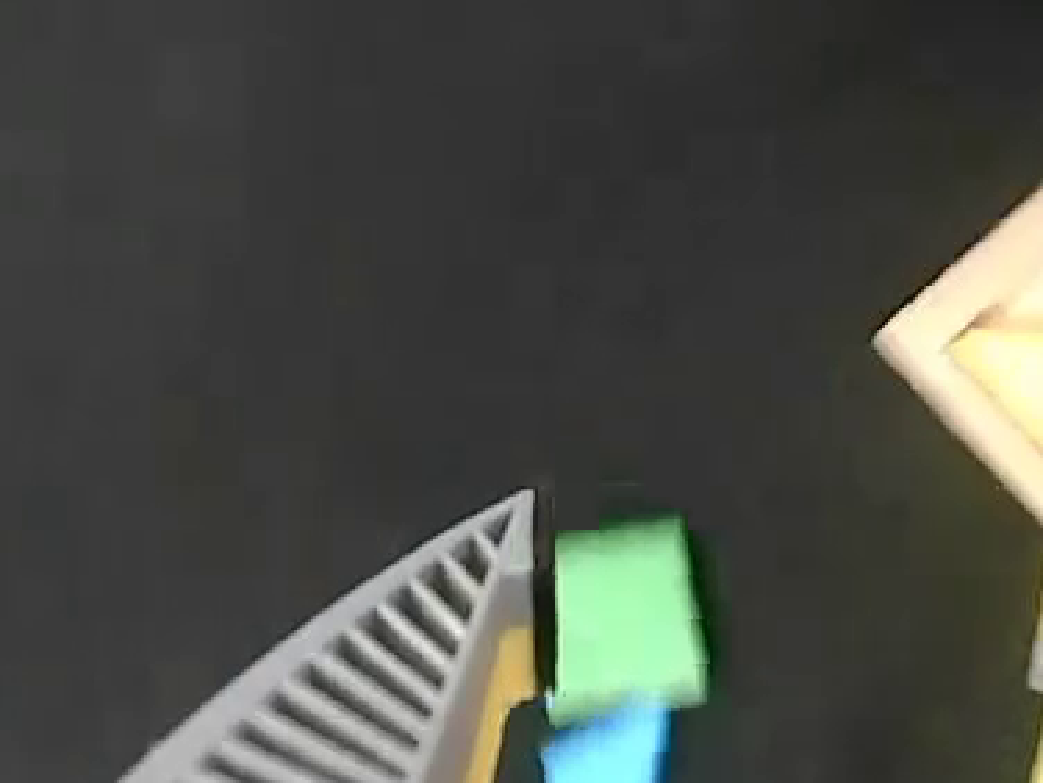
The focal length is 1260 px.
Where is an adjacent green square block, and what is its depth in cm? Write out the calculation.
Location: (628, 617)
Edges: (607, 531), (629, 699)
Span in the image = sqrt((629 - 607)^2 + (699 - 531)^2) = 169 px
Real span: about 3.6 cm
Depth = focal length * real span / span in the image = 1260 * 3.6 / 169 = 26.8 cm
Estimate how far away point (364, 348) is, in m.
0.279
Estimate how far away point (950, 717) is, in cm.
26.9
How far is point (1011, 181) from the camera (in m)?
0.257
